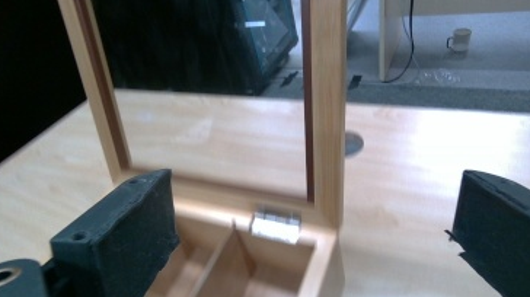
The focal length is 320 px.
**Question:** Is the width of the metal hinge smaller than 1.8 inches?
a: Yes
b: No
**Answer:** a: Yes

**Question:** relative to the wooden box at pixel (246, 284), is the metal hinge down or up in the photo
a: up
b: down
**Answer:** a: up

